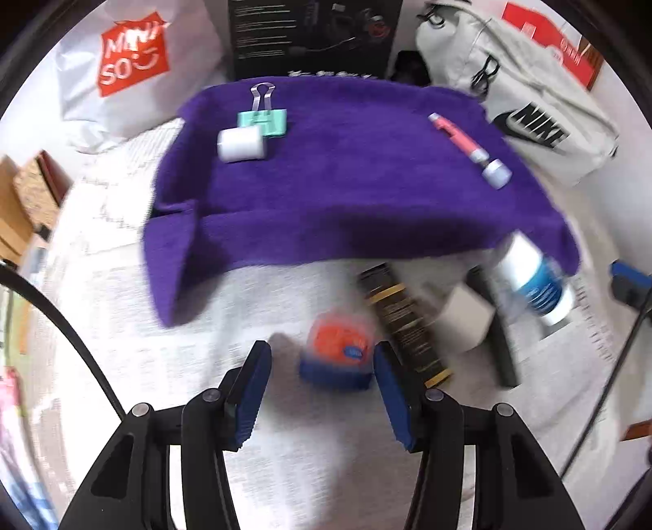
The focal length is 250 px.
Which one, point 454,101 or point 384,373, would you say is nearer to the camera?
point 384,373

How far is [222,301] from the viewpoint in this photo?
0.138m

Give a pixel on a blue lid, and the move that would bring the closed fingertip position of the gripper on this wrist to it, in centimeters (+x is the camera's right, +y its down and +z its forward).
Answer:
[336, 355], offset (0.7, -0.1, -1.7)

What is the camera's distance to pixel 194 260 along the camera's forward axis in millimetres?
119

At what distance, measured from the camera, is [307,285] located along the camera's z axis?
0.146 m

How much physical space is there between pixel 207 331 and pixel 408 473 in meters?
0.139

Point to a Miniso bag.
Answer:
(122, 61)

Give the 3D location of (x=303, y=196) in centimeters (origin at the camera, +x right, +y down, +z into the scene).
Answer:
(-1.2, -6.0, 16.6)

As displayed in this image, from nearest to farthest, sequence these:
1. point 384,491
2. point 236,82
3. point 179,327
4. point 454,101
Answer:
point 384,491 → point 179,327 → point 236,82 → point 454,101

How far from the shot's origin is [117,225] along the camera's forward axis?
157mm

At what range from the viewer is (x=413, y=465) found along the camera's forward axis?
0.338 ft

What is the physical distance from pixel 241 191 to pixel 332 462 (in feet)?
0.589

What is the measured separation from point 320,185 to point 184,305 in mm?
123

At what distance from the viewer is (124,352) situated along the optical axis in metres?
0.116

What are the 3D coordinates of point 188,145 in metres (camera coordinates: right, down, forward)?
(-0.104, -0.107, 0.154)

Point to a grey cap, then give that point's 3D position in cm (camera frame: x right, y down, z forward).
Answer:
(497,175), at (17.0, -10.4, 18.2)

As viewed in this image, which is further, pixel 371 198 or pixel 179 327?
pixel 371 198

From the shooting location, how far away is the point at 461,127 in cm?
23.2

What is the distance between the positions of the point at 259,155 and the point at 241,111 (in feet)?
0.314

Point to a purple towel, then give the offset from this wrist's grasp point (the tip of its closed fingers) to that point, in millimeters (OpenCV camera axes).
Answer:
[346, 184], offset (19, -108, 44)

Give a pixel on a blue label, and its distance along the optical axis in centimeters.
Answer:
[534,281], 12.9 centimeters

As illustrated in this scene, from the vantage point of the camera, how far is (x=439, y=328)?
124 mm

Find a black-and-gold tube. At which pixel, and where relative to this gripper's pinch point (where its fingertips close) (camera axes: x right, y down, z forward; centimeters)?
(404, 322), offset (4.5, -1.3, -0.1)
